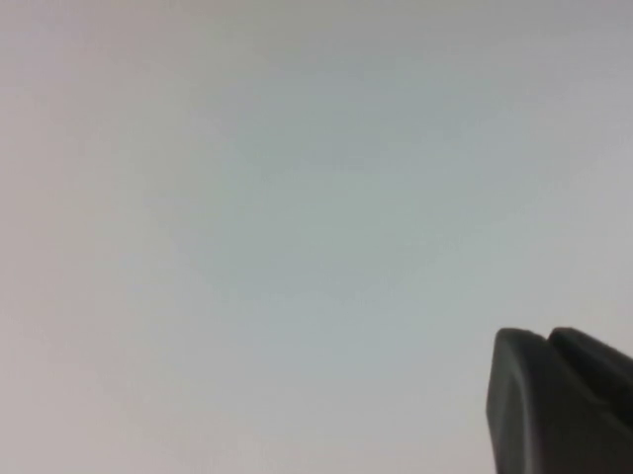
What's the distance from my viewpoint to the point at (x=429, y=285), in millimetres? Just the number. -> 599
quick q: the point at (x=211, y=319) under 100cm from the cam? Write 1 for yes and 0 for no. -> 1
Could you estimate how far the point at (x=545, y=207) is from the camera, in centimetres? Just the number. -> 58.9
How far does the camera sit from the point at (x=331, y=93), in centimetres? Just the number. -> 56.7
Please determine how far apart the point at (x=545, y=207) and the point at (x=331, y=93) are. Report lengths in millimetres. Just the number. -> 237
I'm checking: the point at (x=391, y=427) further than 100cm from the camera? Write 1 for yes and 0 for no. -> 0
